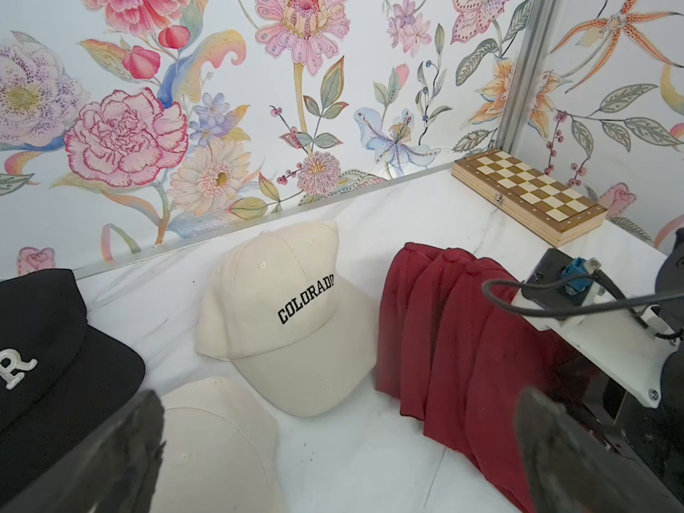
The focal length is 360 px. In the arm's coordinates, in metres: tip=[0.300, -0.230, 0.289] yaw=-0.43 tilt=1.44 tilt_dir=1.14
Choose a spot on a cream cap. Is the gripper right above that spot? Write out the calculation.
Cream cap: at (216, 449)
Where the gripper would land: below the image
Offset right in the image ≈ -0.084 m
Offset up in the image ≈ 0.069 m
Image right, in the arm's axes = (cos(yaw), sin(yaw)) = (cos(-0.43), sin(-0.43)) = (0.909, -0.417)
Image up, in the arm's axes = (-sin(yaw), cos(yaw)) = (0.417, 0.909)
Move = offset right · image right + offset up · image up = -0.084 · (0.909, -0.417) + 0.069 · (0.417, 0.909) = (-0.048, 0.098) m
New position = tip + move = (0.300, -0.230) + (-0.048, 0.098) = (0.252, -0.132) m
Distance to move = √((-0.048)² + 0.098²) = 0.109 m
Lined up (within 0.02 m)? 0.109 ≥ 0.02, so no
